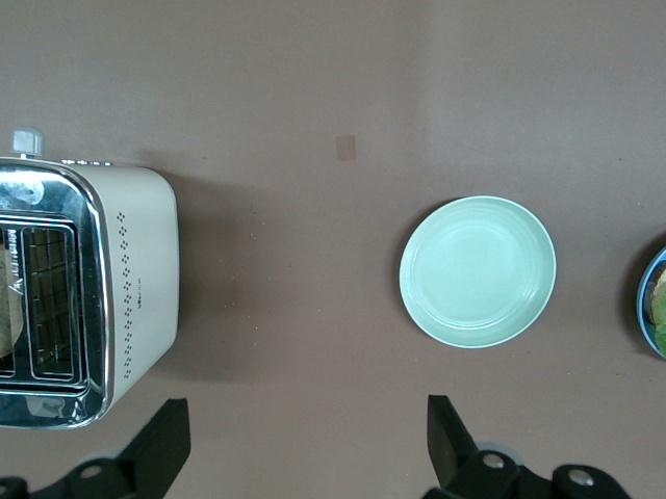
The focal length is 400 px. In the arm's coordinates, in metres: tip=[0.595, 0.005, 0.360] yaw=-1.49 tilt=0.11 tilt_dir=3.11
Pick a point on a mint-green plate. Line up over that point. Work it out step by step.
Mint-green plate: pixel (477, 265)
Spot straight below the gripper: (331, 245)
Gap right in the picture: about 0.189 m
Gap up in the picture: about -0.030 m
Picture right, in the arm's axes = (cos(yaw), sin(yaw)) = (cos(-1.49), sin(-1.49)) = (0.081, -0.997)
Picture up, in the arm's axes = (-sin(yaw), cos(yaw)) = (0.997, 0.081)
Move = gap right * picture right + gap up * picture up = 0.189 * (0.081, -0.997) + (-0.030) * (0.997, 0.081) = (-0.015, -0.191) m
New position = tip + move = (0.595, 0.005) + (-0.015, -0.191) = (0.580, -0.186) m
Distance to move = sqrt((-0.015)^2 + (-0.191)^2) = 0.192 m
Lined up already (within 0.02 m)? 0.192 >= 0.02, so no
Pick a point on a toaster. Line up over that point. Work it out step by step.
Toaster: pixel (88, 233)
Spot straight below the gripper: (331, 245)
Gap right in the picture: about -0.200 m
Gap up in the picture: about 0.047 m
Picture right, in the arm's axes = (cos(yaw), sin(yaw)) = (cos(-1.49), sin(-1.49)) = (0.081, -0.997)
Picture up, in the arm's axes = (-sin(yaw), cos(yaw)) = (0.997, 0.081)
Move = gap right * picture right + gap up * picture up = -0.200 * (0.081, -0.997) + 0.047 * (0.997, 0.081) = (0.031, 0.203) m
New position = tip + move = (0.595, 0.005) + (0.031, 0.203) = (0.626, 0.208) m
Distance to move = sqrt(0.031^2 + 0.203^2) = 0.205 m
Lined up already (within 0.02 m)? 0.205 >= 0.02, so no
